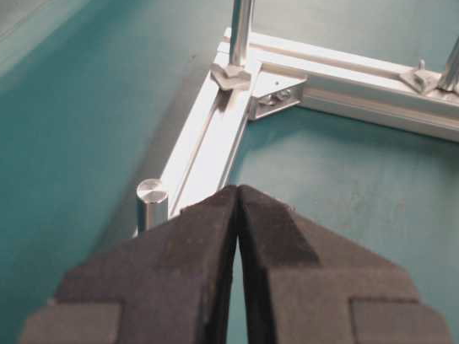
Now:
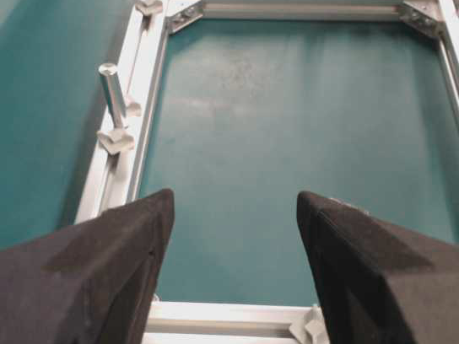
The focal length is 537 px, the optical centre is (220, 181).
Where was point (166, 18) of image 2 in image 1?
[252, 98]
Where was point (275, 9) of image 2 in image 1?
[406, 115]
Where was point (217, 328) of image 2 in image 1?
out of view
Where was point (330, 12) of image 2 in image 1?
out of view
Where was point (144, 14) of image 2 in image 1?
[221, 87]
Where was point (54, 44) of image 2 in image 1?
[87, 99]
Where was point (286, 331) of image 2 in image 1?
out of view
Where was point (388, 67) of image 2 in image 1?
out of view
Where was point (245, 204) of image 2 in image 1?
out of view
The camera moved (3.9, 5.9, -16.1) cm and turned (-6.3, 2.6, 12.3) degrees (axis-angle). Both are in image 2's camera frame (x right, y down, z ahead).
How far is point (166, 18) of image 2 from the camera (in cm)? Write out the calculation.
Match in image 1: (252, 98)
Lens distortion: small
With the camera's turn undone = (252, 98) rotated by (6.3, -2.6, -12.3) degrees = (203, 34)
Shift in x = 203 - 166 = 37 px
Pixels from centre = 203 - 220 = -17 px
Depth = (focal length * move right - pixels from centre * move ahead) / shift = (537 * 3.9 - (-17) * (-16.1)) / 37 = (2094.3 - 273.7) / 37 = 1820.6 / 37 = 49.2 cm
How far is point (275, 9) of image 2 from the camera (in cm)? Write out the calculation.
Match in image 1: (406, 115)
Lens distortion: small
With the camera's turn undone = (406, 115) rotated by (6.3, -2.6, -12.3) degrees = (359, 20)
Shift in x = 359 - 275 = 84 px
Pixels from centre = 359 - 220 = 139 px
Depth = (focal length * move right - pixels from centre * move ahead) / shift = (537 * 3.9 - 139 * (-16.1)) / 84 = (2094.3 - (-2237.9)) / 84 = 4332.2 / 84 = 51.6 cm
